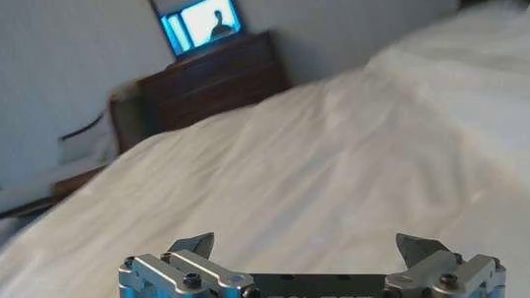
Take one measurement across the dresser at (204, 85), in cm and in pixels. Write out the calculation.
Physical span ≈ 115.4 cm
Edge pixels: (146, 108), (278, 57)
Span in the image = √((278 - 146)² + (108 - 57)²) = 142 px
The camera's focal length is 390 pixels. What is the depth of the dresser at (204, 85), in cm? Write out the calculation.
Depth = focal length · physical span / span in the image = 390 · 115.4 / 142 = 316.9 cm
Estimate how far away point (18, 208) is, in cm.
318.1
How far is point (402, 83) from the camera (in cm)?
101.7
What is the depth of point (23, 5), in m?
3.346
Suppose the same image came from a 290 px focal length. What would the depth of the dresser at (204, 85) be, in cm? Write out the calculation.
Depth = focal length · physical span / span in the image = 290 · 115.4 / 142 = 235.7 cm
